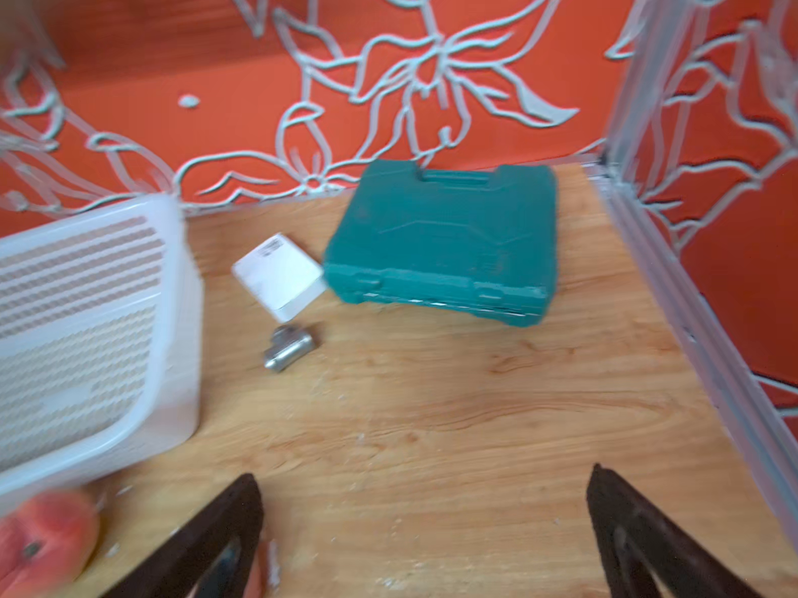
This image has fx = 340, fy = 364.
**Question:** Report the orange peach @ <26, 554>'s offset above or below the gripper's aim line in the tool frame.
**Answer:** down 165 mm

**Question:** What forward distance along the gripper's axis separates the fingertips from the orange peach @ <26, 554>?
**Answer:** about 70 mm

**Question:** Figure out whether the orange peach @ <26, 554> lies left or right of the hand.
**Answer:** left

